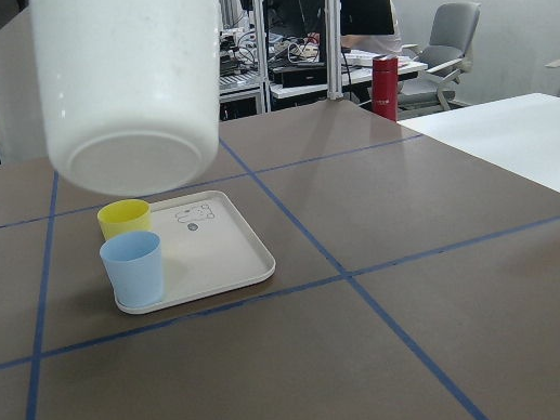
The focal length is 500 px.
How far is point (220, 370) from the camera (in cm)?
52.9
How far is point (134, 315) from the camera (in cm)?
63.7
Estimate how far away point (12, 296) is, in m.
0.716
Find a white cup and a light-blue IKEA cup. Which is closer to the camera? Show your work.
White cup: pixel (125, 15), depth ≈ 22.9 cm
Light-blue IKEA cup: pixel (132, 259), depth ≈ 66.4 cm
Comparison: 22.9 < 66.4
Answer: white cup
